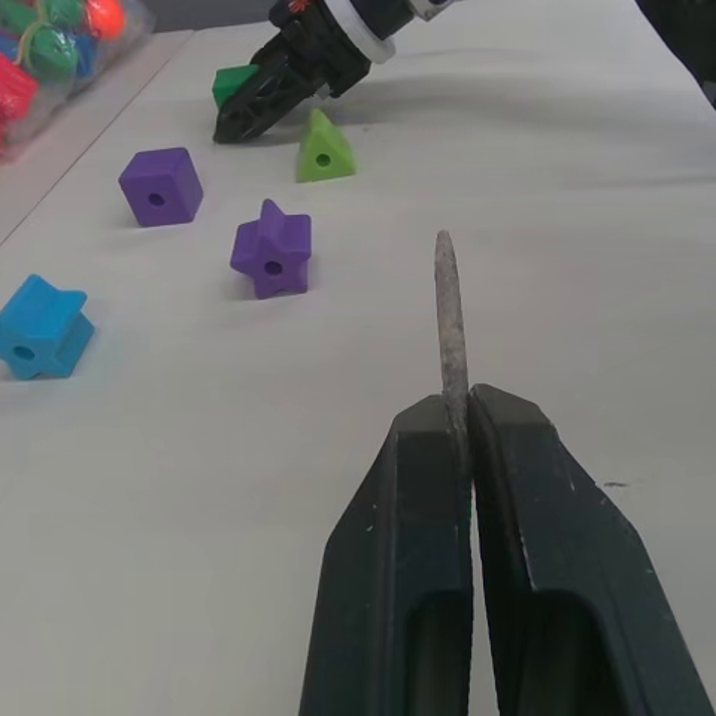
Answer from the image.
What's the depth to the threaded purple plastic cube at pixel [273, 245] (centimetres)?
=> approximately 23.8 centimeters
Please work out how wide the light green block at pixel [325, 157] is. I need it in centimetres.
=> approximately 2.6 centimeters
